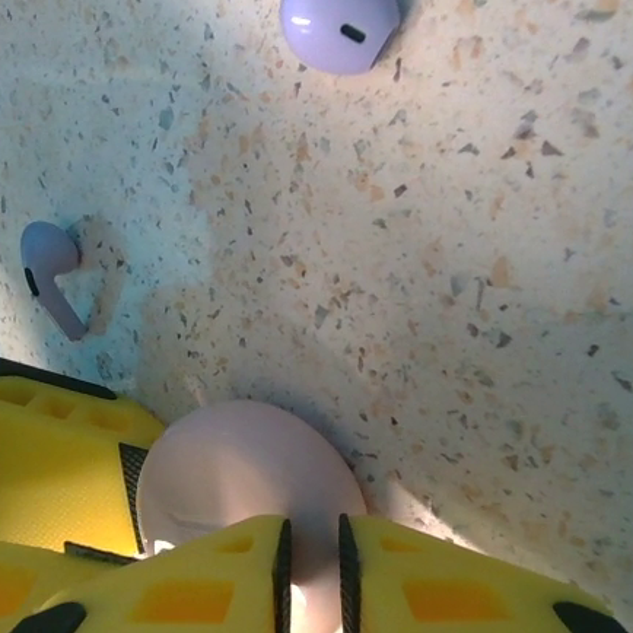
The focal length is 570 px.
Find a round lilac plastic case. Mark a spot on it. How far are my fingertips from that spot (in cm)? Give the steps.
Where the fingertips would meet: at (315, 541), depth ≈ 9.3 cm
Round lilac plastic case: at (342, 16), depth ≈ 7.7 cm
Ahead = object depth − fingertip depth = 7.7 − 9.3 = -1.6 cm
Right of the fingertips ≈ 0.3 cm
Down from the fingertips ≈ -7.7 cm
Total distance = √(ahead² + right² + down²) = √((-1.6)² + 0.3² + (-7.7)²) = 7.9 cm
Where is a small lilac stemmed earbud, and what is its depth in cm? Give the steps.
Location: (51, 270)
Edge pixels: (47, 222), (57, 324)
Apparent size = √((57 − 47)² + (324 − 222)²) = 102 px
Actual size ≈ 2.7 cm
Distance = focal length × actual size / apparent size = 570 × 2.7 / 102 = 15.1 cm
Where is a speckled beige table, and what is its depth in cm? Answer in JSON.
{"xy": [538, 266], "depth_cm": 7.8}
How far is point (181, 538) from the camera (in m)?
0.109
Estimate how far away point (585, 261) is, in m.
0.074
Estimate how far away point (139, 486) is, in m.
0.117
